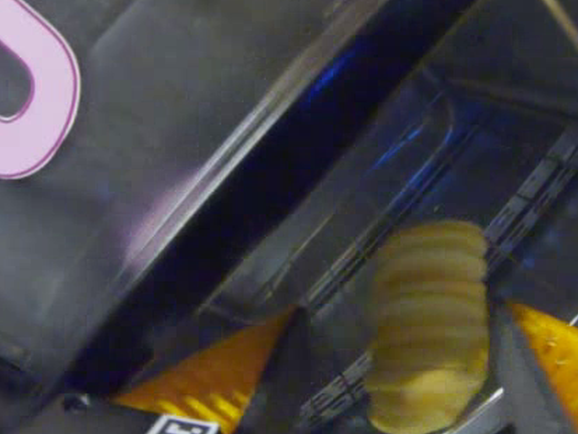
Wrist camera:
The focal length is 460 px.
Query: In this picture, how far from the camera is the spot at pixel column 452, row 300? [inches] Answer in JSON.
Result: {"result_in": 6}
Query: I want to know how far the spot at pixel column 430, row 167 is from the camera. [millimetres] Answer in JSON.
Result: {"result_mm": 311}
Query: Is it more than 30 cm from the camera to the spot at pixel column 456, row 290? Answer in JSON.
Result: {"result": false}
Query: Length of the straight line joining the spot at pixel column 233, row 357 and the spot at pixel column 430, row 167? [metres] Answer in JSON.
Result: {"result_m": 0.24}
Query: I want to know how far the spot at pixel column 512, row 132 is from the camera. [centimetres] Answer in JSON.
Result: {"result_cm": 27}
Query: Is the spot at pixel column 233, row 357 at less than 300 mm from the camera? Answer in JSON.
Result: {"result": true}
